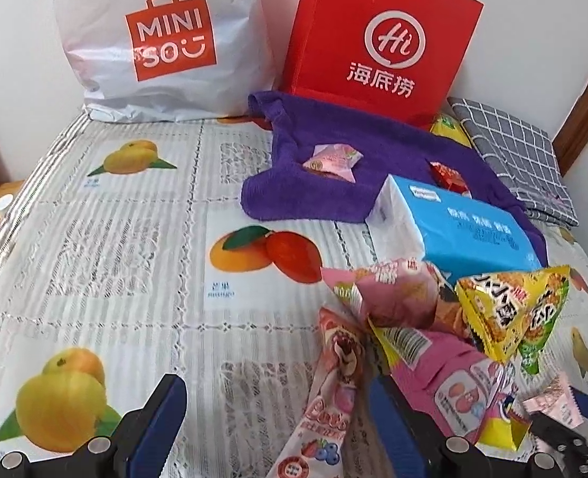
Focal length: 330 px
Let me know the depth of pixel 423,241.
20cm

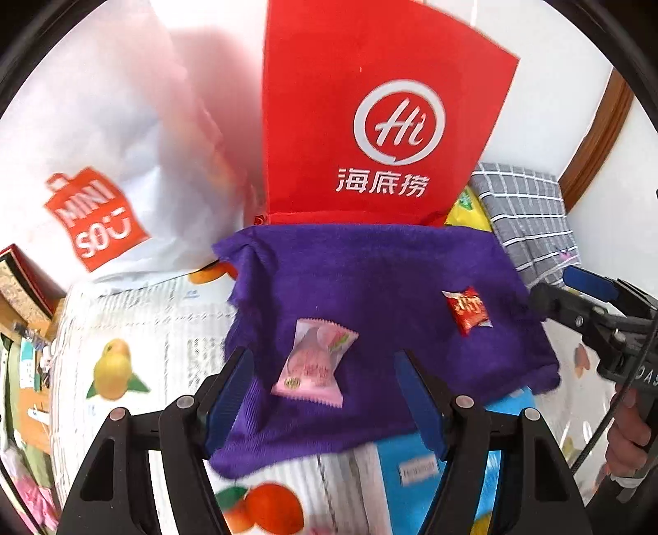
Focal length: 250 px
Let me know the depth of pixel 114,362.
18cm

